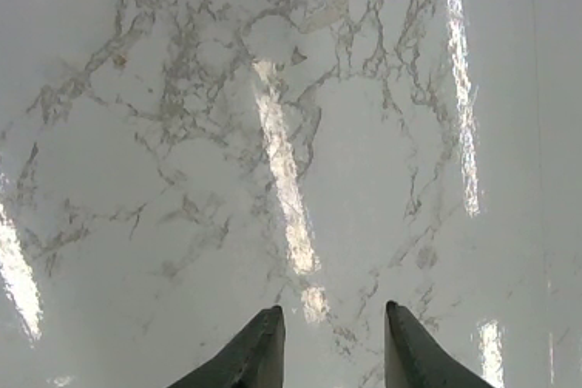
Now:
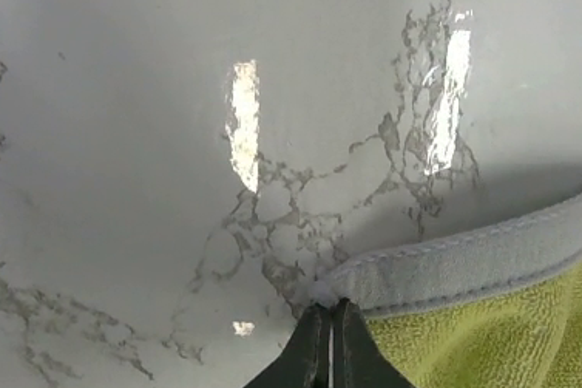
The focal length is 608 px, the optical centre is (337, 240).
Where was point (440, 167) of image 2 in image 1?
out of view
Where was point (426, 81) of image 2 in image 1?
out of view
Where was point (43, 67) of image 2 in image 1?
out of view
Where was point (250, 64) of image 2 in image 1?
out of view
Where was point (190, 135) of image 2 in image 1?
out of view
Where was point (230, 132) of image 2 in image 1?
out of view
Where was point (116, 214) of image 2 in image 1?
out of view
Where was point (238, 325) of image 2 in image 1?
out of view
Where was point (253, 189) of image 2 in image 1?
out of view
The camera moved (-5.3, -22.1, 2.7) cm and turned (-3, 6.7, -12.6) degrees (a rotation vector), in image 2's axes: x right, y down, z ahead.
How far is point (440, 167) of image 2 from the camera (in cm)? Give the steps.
In image 1: out of view, so can't triangulate
Estimated depth ≈ 15.0 cm
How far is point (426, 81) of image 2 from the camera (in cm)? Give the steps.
In image 1: out of view, so can't triangulate
Estimated depth ≈ 13.7 cm
